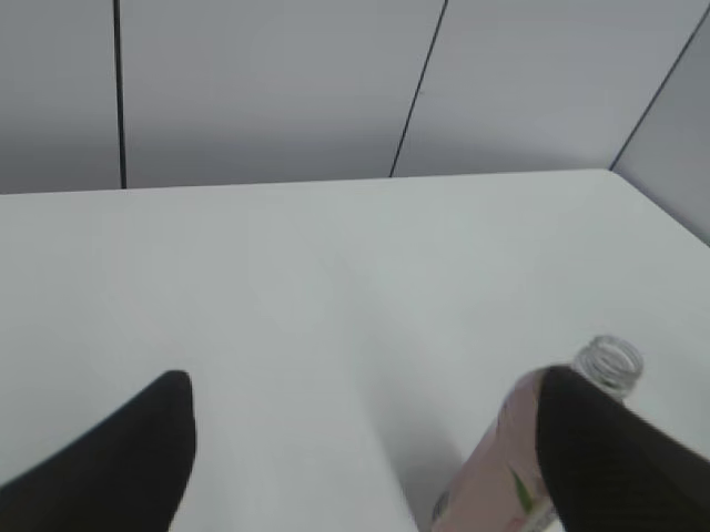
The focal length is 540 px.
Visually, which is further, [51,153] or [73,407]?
[51,153]

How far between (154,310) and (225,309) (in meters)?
0.061

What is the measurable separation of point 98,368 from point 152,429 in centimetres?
37.7

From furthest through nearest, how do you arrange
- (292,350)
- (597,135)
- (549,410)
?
1. (597,135)
2. (292,350)
3. (549,410)

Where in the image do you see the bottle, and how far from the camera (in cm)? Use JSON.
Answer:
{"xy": [499, 467], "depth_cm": 30.0}

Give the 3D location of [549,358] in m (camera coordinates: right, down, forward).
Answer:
(0.195, 0.111, 0.548)

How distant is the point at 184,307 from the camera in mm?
498

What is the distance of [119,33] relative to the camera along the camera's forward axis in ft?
1.802

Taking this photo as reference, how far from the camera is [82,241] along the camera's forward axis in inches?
21.23

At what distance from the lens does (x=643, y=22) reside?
0.723m

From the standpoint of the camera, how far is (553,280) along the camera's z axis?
2.144 ft

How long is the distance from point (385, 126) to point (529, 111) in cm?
21.1

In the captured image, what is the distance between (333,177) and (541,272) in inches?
11.88

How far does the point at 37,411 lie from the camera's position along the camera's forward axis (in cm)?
39.2

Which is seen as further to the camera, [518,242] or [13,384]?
[518,242]

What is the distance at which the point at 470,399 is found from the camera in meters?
0.485

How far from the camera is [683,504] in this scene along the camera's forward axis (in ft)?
0.235

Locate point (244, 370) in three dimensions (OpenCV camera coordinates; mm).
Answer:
(-92, 103, 457)
